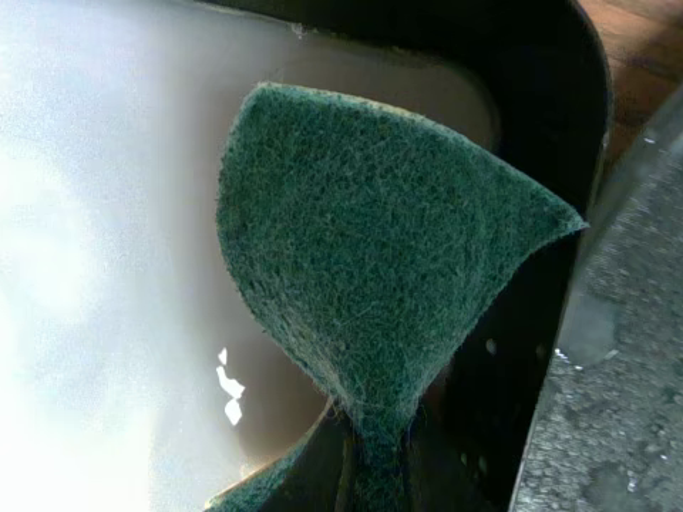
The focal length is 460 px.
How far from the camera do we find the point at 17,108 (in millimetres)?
114

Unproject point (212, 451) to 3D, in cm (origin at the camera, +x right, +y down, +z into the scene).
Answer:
(-3.5, 5.4, 13.1)

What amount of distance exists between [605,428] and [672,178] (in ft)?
0.246

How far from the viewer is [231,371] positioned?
0.416ft

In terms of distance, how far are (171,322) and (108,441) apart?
3.8cm

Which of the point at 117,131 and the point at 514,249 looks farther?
the point at 117,131

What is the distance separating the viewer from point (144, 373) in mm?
127

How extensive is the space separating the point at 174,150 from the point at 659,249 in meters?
0.132

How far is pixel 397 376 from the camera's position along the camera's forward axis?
0.076m

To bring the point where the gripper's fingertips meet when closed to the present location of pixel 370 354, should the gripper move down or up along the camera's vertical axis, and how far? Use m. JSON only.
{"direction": "up", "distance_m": 0.017}

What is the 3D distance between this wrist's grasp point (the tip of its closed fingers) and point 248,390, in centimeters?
4.6

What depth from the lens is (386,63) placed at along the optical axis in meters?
0.111

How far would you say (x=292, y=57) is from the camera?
0.113 meters

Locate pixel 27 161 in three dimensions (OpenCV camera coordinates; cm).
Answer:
(-7.5, -2.3, 11.7)

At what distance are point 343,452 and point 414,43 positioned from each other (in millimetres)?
91

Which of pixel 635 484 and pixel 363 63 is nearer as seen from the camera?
pixel 363 63

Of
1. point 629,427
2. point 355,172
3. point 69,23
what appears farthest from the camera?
point 629,427

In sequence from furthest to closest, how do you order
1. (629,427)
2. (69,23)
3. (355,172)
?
(629,427), (69,23), (355,172)

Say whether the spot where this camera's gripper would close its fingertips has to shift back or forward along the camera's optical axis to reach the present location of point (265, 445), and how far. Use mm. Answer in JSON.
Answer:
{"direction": "forward", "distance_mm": 35}

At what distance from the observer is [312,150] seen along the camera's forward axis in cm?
7.9

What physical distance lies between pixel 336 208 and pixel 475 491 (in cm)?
4.7

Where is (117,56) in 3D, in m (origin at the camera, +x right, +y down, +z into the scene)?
(-0.052, -0.047, 0.112)

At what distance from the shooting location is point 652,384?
129 mm

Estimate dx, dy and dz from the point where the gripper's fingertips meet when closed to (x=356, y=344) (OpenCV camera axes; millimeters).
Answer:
(-4, -19, -18)

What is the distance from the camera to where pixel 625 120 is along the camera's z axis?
11.9 cm

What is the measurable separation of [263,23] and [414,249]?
0.072 metres
